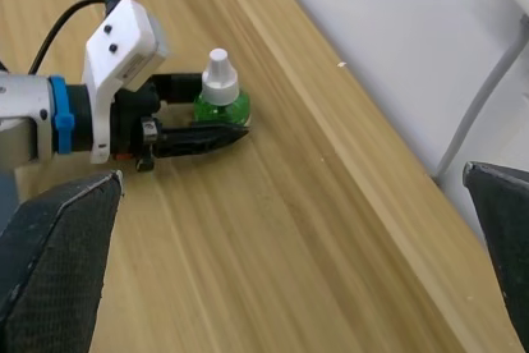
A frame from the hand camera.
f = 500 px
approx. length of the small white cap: 4 centimeters
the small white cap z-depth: 37 centimeters
